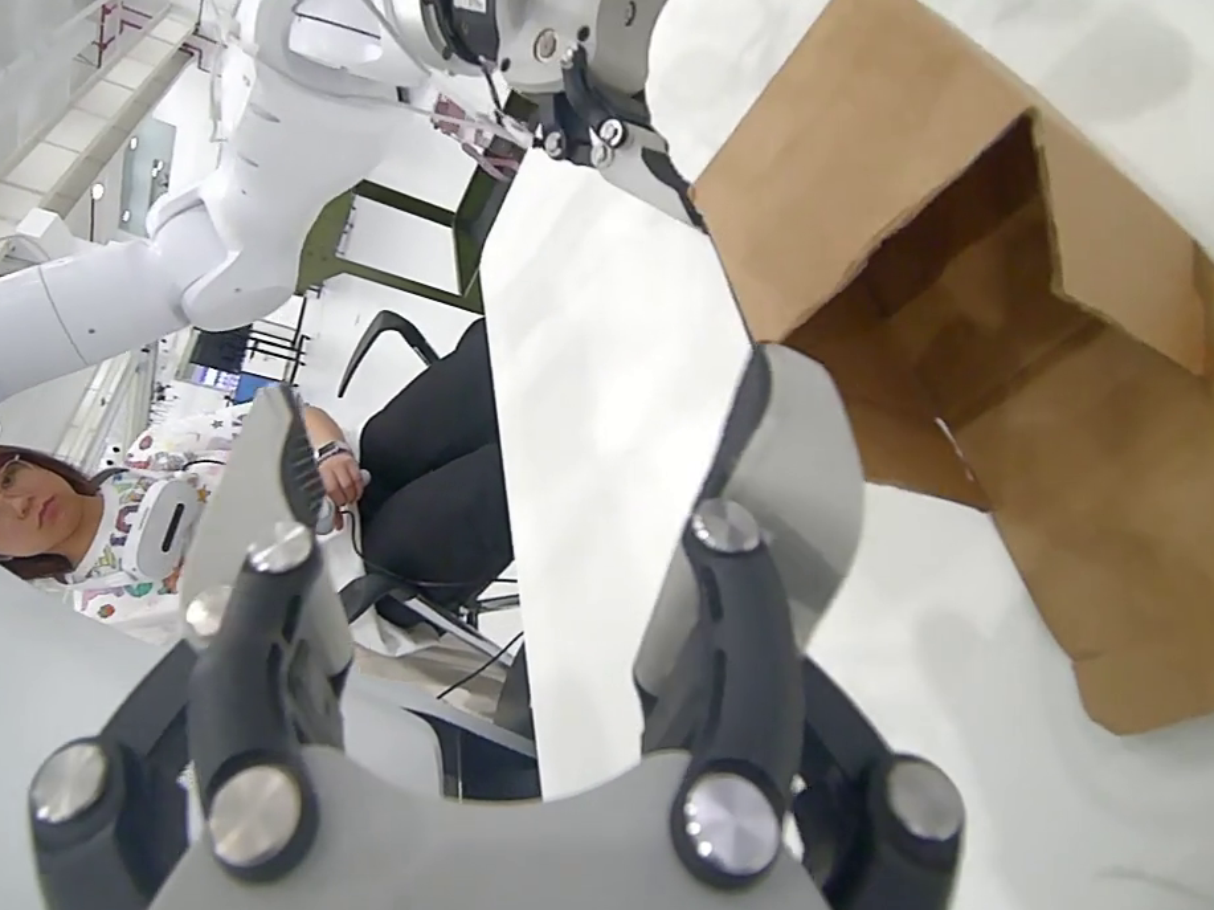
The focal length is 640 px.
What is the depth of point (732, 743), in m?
0.063
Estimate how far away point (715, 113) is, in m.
0.360
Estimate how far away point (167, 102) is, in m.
5.670
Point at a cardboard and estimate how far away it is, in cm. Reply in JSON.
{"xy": [1035, 351], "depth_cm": 17.6}
